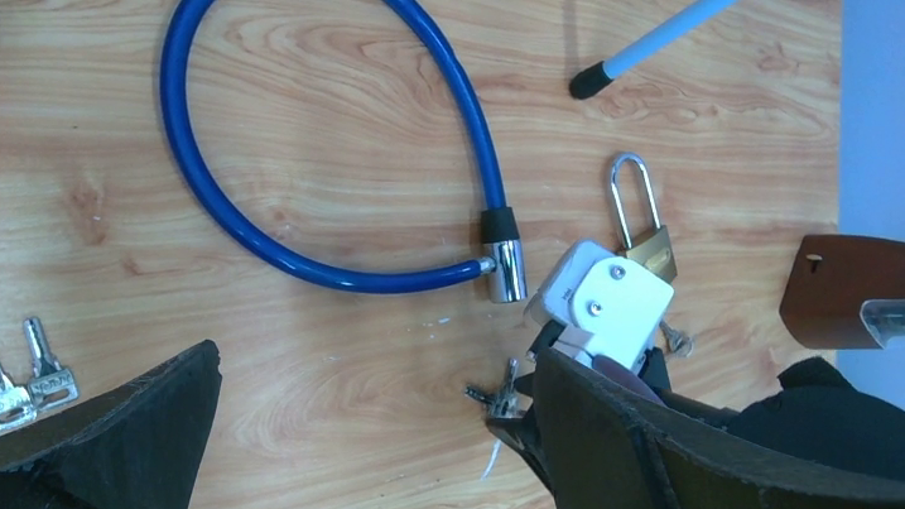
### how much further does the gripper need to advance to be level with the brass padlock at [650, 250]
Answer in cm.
21.7 centimeters

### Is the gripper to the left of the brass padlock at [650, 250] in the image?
yes

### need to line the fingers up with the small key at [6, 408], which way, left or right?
left

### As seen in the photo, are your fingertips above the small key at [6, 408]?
yes

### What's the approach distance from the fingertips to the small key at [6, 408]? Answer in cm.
2.6 centimeters

